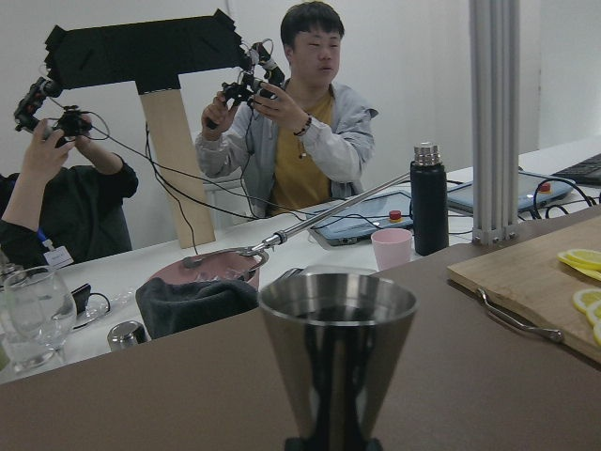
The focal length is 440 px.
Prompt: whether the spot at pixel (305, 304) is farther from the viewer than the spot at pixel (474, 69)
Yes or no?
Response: no

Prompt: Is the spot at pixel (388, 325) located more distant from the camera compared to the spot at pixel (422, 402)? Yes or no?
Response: no

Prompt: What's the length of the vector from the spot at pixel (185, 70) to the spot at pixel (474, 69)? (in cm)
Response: 68.7 cm

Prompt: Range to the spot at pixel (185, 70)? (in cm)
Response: 102.8 cm

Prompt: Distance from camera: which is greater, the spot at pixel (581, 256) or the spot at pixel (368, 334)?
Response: the spot at pixel (581, 256)

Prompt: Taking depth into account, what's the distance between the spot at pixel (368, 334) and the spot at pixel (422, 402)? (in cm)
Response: 32.2 cm

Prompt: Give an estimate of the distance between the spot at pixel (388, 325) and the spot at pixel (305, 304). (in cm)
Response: 3.6 cm

